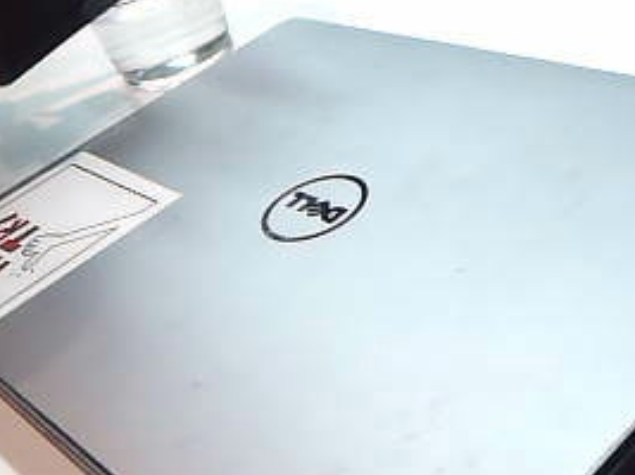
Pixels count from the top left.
Where along the depth axis is the spot at 605,8, counting from the camera?
49.5 cm
distance from camera to the laptop at 412,279?
34.3 cm
The spot at 591,290 from the laptop at 412,279, distance?
6.0 cm
Report the depth value at the spot at 274,5.
64.4 cm
How far into the scene is the spot at 141,8, counting from the camera?
55.8 cm
how far away is the spot at 60,412 from the camera in this shot
35.2 cm
Based on this photo, what's the distance between the spot at 605,8 and the spot at 274,5?
22.1 cm
